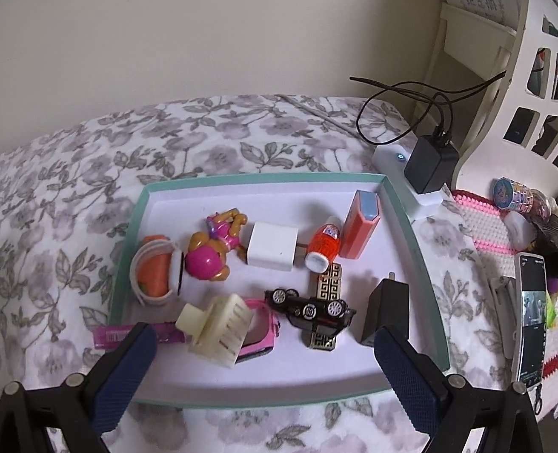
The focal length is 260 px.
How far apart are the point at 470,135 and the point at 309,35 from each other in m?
0.351

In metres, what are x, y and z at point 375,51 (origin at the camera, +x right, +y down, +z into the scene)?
(0.206, -0.371, 0.433)

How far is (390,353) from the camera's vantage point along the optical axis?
0.088 meters

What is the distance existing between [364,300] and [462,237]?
184mm

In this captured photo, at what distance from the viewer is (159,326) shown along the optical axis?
0.192 metres

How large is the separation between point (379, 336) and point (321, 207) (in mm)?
214

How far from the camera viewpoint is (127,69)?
0.408m

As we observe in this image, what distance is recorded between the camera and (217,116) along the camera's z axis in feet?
1.394

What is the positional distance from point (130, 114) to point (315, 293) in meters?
0.504

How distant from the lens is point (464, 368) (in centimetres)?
19.1

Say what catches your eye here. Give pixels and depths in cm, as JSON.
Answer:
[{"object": "black toy car", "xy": [310, 310], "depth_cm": 18.3}, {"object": "cream brush", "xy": [216, 326], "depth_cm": 16.7}, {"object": "black adapter", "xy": [428, 165], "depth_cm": 25.9}, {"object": "white charger cube", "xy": [273, 246], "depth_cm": 23.5}, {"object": "coral case", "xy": [362, 223], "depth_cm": 21.0}, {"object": "black plug", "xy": [384, 310], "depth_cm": 18.9}]

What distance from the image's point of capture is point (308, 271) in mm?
251

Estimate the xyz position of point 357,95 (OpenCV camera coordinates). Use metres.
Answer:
(0.176, -0.291, 0.512)

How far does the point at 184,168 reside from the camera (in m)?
0.340

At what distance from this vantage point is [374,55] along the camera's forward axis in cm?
44.0

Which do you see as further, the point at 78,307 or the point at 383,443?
the point at 78,307

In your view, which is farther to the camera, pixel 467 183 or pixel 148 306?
pixel 467 183

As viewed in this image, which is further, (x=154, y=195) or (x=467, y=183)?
(x=467, y=183)
